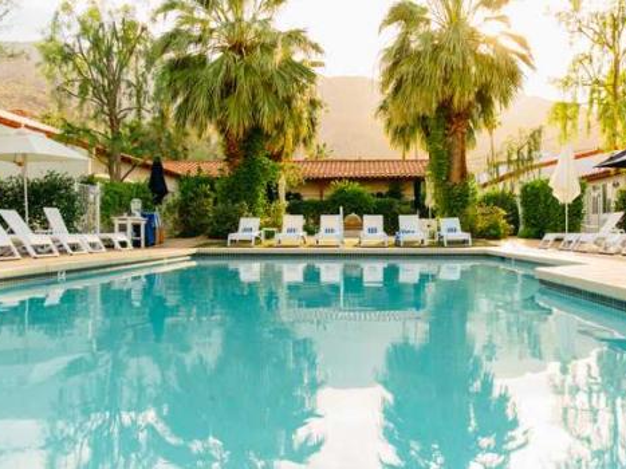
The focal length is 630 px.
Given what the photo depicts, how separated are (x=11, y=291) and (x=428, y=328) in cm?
634

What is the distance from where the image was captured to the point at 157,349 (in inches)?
210

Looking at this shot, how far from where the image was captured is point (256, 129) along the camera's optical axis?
18.6 metres

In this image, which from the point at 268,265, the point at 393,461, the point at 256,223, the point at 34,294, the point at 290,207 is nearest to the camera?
the point at 393,461

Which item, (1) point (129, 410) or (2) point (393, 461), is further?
(1) point (129, 410)

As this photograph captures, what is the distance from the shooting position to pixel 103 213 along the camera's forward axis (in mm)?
18456

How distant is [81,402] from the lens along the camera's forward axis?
379cm

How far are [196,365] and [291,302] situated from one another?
357cm

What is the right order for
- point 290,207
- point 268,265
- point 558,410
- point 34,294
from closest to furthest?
point 558,410, point 34,294, point 268,265, point 290,207

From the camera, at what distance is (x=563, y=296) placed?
8.46 meters

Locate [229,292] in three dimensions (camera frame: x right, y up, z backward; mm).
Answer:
(-1222, -860, -9321)

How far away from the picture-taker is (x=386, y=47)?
1886 centimetres

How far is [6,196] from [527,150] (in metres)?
20.1

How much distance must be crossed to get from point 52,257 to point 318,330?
25.9 feet

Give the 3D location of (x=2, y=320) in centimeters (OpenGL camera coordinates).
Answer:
(-329, -92, -680)

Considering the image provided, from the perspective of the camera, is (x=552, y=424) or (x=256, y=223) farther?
(x=256, y=223)

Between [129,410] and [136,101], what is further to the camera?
[136,101]

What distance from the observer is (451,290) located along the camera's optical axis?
370 inches

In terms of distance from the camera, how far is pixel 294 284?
33.9 feet

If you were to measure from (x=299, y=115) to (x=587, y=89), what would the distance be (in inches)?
465

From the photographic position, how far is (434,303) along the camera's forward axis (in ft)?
26.2

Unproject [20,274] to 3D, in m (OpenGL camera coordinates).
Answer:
(-4.49, -0.61, -9.86)

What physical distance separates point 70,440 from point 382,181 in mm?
26810
